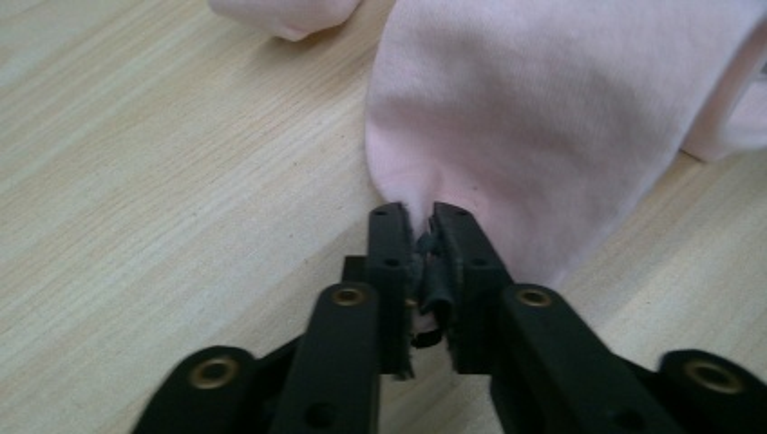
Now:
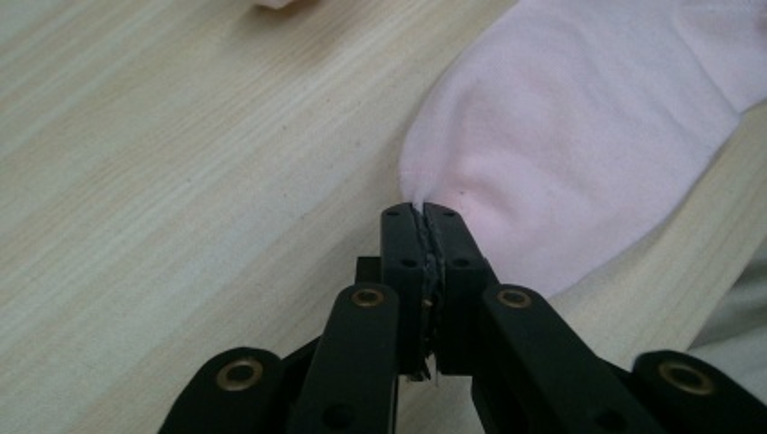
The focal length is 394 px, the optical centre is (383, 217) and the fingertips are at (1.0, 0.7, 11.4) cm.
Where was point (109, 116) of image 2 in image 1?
[123, 144]
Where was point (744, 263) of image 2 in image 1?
out of view
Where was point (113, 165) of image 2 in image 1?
[122, 194]
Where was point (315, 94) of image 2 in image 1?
[329, 130]
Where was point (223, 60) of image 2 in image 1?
[240, 90]
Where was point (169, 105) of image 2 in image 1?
[182, 135]
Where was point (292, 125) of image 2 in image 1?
[303, 161]
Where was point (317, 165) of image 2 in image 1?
[326, 205]
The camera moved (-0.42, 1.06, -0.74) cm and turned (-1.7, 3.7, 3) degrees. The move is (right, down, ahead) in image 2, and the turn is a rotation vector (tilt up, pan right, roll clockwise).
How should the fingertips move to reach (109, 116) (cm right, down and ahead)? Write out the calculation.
Same point in image 1: (123, 144)
Lens distortion: small
Without the rotation = (123, 144) rotated by (1.7, -3.7, -3) degrees = (79, 143)
Shift in x = 79 - 109 = -30 px
Pixels from centre = 79 - 383 = -304 px
Depth = (focal length × move right - pixels from centre × move ahead) / shift = (394 × (-0.42) - (-304) × (-0.74)) / (-30) = (-165.48 - 224.96) / (-30) = -390.44 / (-30) = 13.0 cm
Right of the camera ≈ -9.2 cm
Down from the camera ≈ -3.4 cm
From the fingertips = (right, down, depth) - fingertips = (-9.2, -3.4, 13.0) - (1.0, 0.7, 11.4) = (-10.2, -4.1, 1.6) cm
Between the fingers? no
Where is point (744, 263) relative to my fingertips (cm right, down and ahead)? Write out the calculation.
Same point in image 1: out of view, so can't triangulate
Depth ≈ 12.1 cm
Right of the camera = (x - centre x) × depth / focal length = (744 - 383) × 12.1 / 394 = 11.1 cm
Down from the camera = (y - centre y) × depth / focal length = (263 - 217) × 12.1 / 394 = 1.4 cm
From the fingertips = (right, down, depth) - fingertips = (11.1, 1.4, 12.1) - (1.0, 0.7, 11.4) = (10.1, 0.7, 0.7) cm
Between the fingers? no
